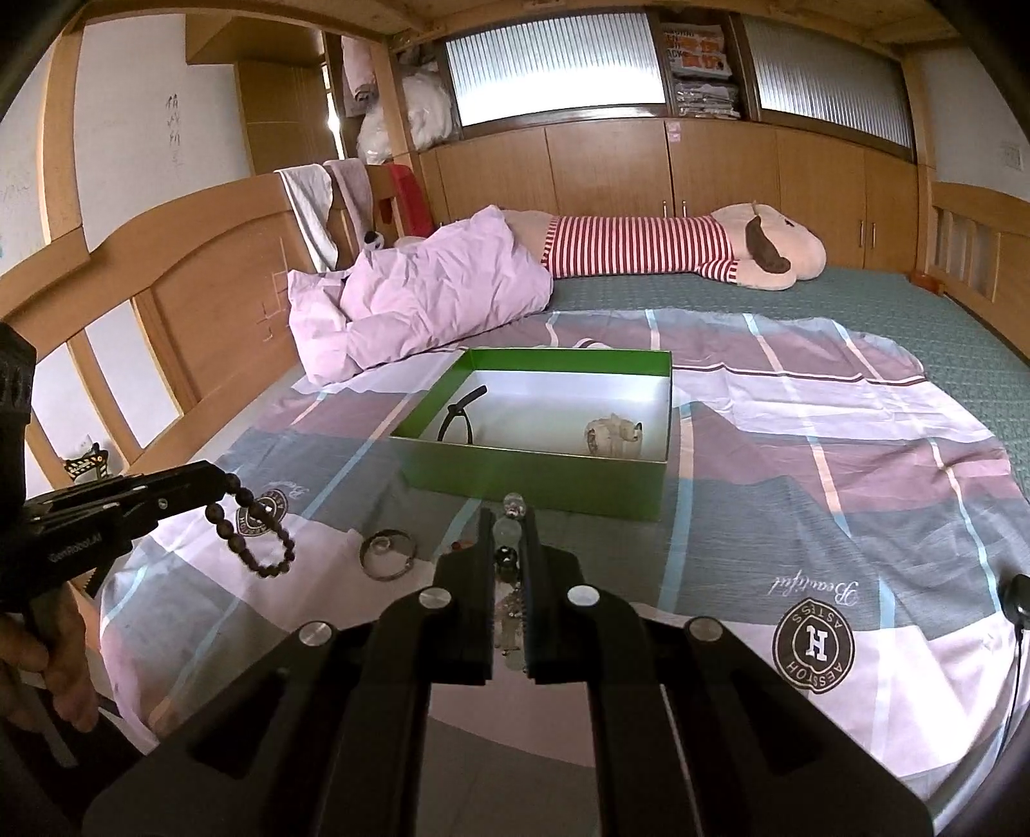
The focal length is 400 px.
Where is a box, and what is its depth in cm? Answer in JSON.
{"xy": [541, 399], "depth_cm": 52.9}
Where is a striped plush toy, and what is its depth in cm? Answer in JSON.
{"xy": [749, 245], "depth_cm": 80.2}
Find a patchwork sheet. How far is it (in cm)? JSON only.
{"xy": [842, 512], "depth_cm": 27.6}
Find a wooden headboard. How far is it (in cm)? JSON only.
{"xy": [201, 266], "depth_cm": 51.3}
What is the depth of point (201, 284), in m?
0.522
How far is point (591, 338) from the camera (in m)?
0.668
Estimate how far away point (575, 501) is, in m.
0.353
